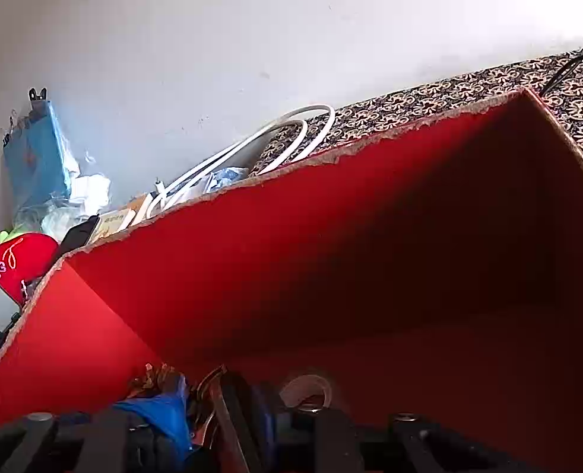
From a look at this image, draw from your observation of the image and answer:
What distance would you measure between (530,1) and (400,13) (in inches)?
6.44

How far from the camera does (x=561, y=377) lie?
0.178m

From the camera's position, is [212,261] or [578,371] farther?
[212,261]

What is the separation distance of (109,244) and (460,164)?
19.6 centimetres

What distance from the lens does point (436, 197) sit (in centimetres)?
19.1

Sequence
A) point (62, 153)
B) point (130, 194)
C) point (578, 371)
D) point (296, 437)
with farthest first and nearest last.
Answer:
point (130, 194) → point (62, 153) → point (578, 371) → point (296, 437)

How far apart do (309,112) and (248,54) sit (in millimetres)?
117

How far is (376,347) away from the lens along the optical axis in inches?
9.82

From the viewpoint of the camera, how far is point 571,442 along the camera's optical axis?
0.152m

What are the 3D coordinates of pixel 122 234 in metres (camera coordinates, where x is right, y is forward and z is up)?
(-0.097, 0.244, 0.002)

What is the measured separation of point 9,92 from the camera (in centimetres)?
74.3

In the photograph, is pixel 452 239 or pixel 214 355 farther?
pixel 214 355

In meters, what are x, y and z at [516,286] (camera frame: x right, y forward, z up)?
(0.118, 0.209, -0.023)

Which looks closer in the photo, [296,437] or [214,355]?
[296,437]

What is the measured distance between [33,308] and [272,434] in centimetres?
20.7

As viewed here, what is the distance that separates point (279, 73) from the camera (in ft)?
1.921

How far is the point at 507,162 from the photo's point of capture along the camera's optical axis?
0.562 feet

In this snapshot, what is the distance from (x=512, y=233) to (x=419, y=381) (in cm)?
9.0

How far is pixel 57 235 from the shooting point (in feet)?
2.408

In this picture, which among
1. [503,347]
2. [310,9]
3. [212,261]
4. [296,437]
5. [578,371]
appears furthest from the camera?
[310,9]

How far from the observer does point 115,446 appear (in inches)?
2.65

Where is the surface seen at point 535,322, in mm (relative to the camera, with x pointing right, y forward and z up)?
(131, 207, -41)

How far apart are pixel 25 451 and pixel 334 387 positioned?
19.2 centimetres
